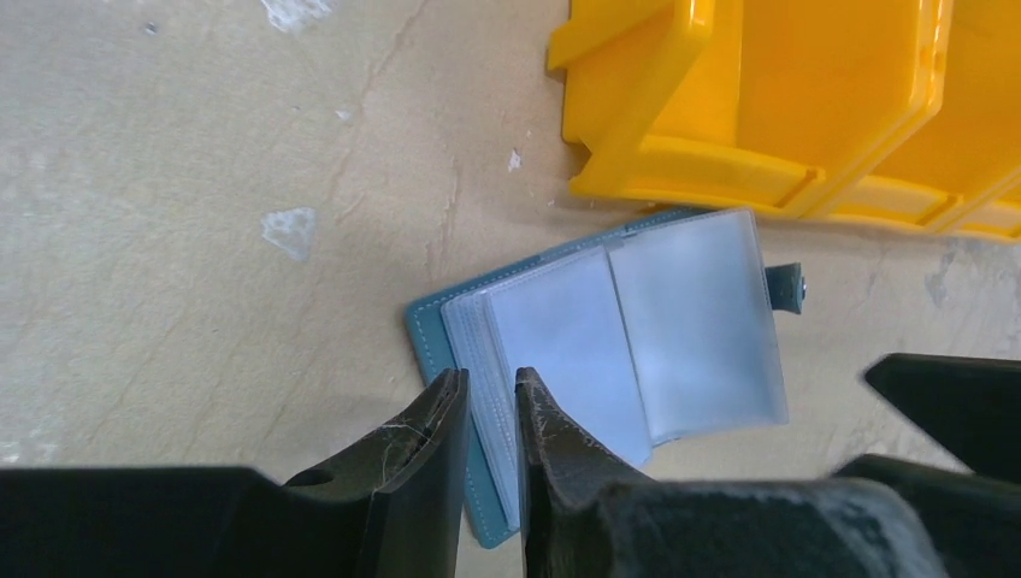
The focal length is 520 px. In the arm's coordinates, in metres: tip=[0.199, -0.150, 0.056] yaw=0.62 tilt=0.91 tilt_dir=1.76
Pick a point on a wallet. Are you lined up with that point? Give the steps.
Wallet: pixel (632, 312)
Going straight down, the gripper lands at: (441, 360)
Error right in the image ≈ 0.089 m
Error up in the image ≈ 0.014 m
Image right, in the arm's axes = (cos(yaw), sin(yaw)) = (cos(0.62), sin(0.62)) = (0.814, 0.581)
Image up, in the arm's axes = (-sin(yaw), cos(yaw)) = (-0.581, 0.814)
Move = error right × image right + error up × image up = 0.089 × (0.814, 0.581) + 0.014 × (-0.581, 0.814) = (0.064, 0.063) m
New position = tip + move = (0.199, -0.150) + (0.064, 0.063) = (0.263, -0.087) m
Length of the move = √(0.064² + 0.063²) = 0.090 m
Lined up (within 0.02 m)? 0.090 ≥ 0.02, so no
